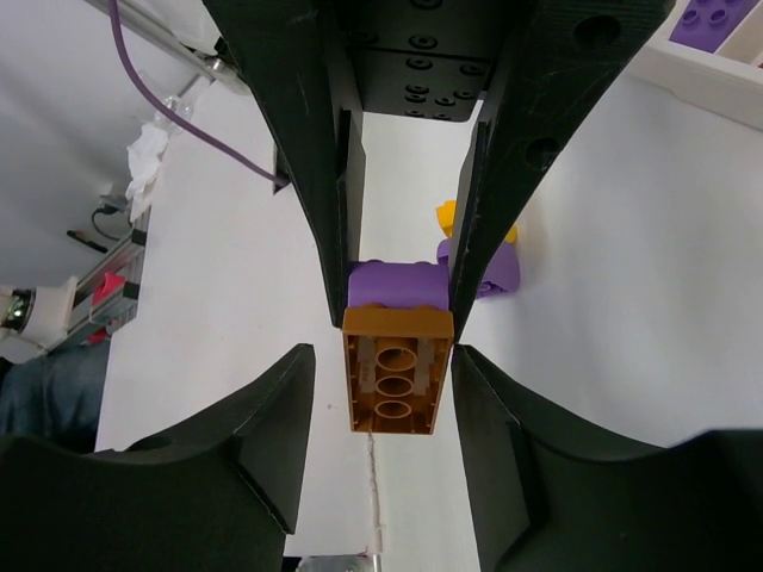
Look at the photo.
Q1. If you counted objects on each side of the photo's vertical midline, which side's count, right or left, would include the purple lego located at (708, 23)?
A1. right

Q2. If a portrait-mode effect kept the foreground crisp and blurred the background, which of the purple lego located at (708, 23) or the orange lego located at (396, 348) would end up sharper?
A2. the orange lego

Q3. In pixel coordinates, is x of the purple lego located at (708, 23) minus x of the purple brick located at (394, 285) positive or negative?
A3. positive

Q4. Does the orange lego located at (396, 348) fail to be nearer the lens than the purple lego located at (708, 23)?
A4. no

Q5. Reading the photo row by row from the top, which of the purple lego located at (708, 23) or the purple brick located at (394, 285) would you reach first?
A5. the purple lego

